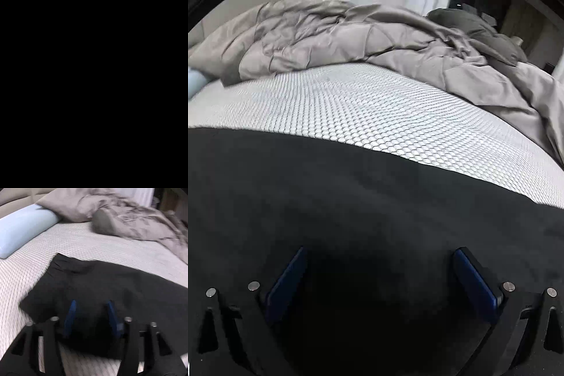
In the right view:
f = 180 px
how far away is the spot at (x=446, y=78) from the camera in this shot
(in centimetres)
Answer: approx. 40.7 centimetres
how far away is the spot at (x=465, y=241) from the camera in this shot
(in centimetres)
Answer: approx. 12.1 centimetres
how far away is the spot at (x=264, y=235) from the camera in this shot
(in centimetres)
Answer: approx. 10.5 centimetres
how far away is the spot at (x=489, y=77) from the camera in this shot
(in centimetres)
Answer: approx. 37.6 centimetres
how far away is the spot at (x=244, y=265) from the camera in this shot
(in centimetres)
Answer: approx. 8.7 centimetres
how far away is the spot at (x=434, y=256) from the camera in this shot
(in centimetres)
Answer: approx. 11.0 centimetres
